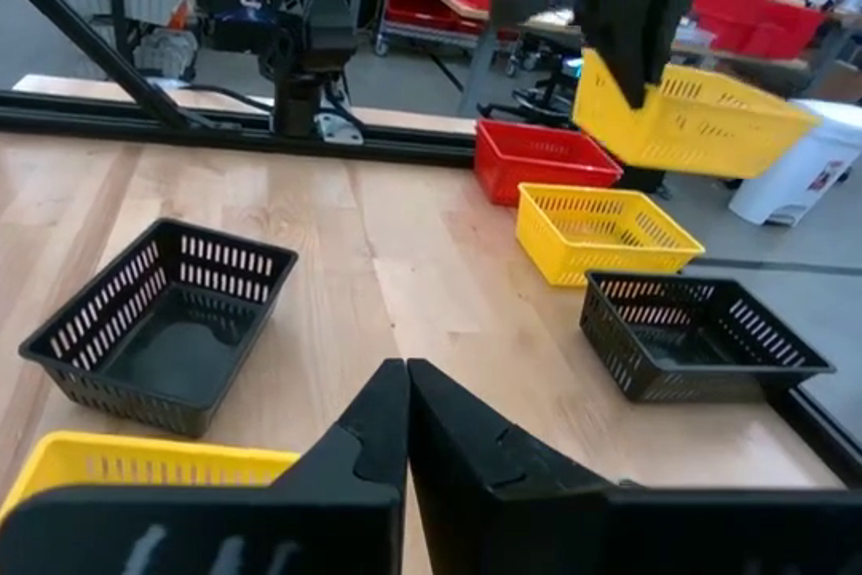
Question: If the image is split into two equal columns numbered 0 and 1 from the right, which holds the yellow basket located at [714, 128], column 1 or column 0?
Answer: Column 0

Question: If x were measured rightward from the left edge, which of the yellow basket located at [714, 128] and the image centre would have the higher x, the object or the centre?
Answer: The object

